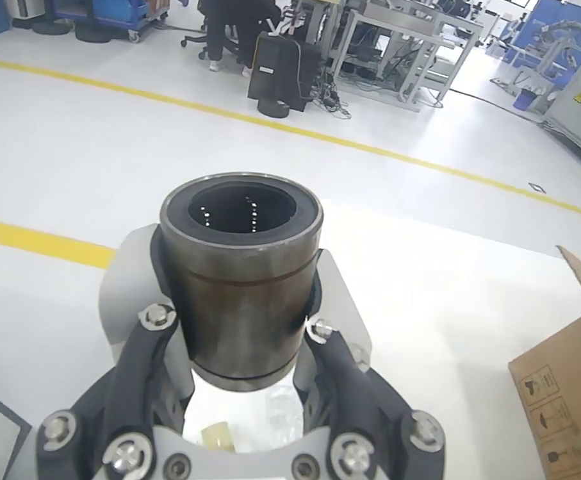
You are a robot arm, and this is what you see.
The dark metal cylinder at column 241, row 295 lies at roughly 0.09m from the camera.
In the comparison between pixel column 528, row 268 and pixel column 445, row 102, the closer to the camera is pixel column 528, row 268.
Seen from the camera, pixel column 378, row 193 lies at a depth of 1.97m.
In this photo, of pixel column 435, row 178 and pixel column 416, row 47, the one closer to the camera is pixel column 435, row 178.
